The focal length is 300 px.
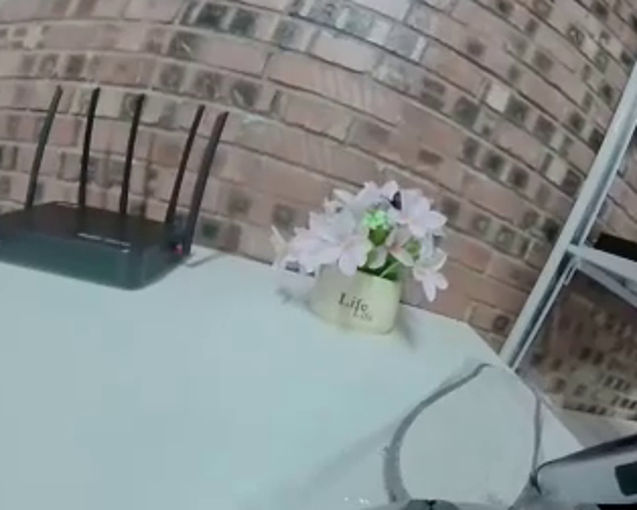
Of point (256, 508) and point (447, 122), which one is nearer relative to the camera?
point (256, 508)

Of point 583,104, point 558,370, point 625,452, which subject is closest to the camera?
point 625,452

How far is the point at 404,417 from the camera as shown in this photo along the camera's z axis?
240 mm

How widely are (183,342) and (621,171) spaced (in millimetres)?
910

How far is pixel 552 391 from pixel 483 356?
0.486 metres

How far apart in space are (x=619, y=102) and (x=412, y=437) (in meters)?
0.851

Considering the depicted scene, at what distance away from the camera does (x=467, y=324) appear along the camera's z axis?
0.615 m

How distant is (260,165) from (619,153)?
2.337 ft

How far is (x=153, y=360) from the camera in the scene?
24.7 centimetres

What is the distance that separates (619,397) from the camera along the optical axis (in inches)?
25.20

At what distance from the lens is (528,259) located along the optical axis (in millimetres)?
579

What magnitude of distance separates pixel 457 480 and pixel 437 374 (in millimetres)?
175

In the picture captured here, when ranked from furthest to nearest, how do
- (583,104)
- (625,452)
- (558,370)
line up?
(558,370) → (583,104) → (625,452)

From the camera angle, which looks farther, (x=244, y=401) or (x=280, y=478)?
(x=244, y=401)

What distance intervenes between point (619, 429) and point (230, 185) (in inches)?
50.05

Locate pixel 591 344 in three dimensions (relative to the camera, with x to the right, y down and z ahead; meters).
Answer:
(0.757, 0.211, 0.608)

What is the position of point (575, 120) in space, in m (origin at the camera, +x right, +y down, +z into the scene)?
(0.508, -0.334, 0.516)

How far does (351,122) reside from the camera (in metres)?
0.552

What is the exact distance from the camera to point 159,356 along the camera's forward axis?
0.254m

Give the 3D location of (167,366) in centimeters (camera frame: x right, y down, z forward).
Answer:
(-12.8, 8.3, 24.4)

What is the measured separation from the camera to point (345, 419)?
22.4 centimetres

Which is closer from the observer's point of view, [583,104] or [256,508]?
[256,508]

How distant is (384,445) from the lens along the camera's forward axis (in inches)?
7.84
